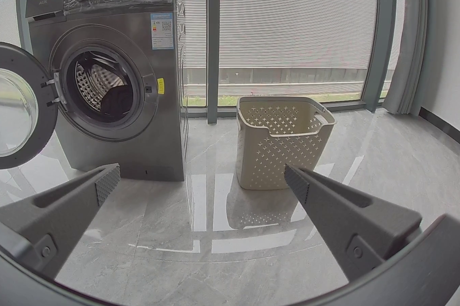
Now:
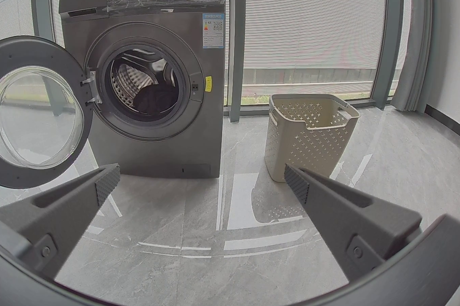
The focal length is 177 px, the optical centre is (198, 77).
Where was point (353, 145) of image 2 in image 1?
[336, 151]
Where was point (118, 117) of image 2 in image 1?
[81, 117]
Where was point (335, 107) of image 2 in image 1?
[312, 111]
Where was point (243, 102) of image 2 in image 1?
[221, 103]
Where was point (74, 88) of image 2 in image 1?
[35, 89]
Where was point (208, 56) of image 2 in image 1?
[158, 57]
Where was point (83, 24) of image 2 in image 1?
[45, 27]
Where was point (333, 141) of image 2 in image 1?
[304, 149]
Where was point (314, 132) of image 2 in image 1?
[281, 139]
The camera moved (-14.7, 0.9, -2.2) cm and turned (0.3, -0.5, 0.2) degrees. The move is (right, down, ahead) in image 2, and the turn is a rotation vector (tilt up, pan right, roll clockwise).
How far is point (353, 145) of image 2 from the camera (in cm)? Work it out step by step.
Match in image 1: (336, 151)
Lens distortion: too large to triangulate
Depth: about 82.3 cm
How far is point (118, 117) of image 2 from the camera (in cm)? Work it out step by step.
Match in image 1: (81, 117)
Lens distortion: too large to triangulate
Depth: about 63.6 cm
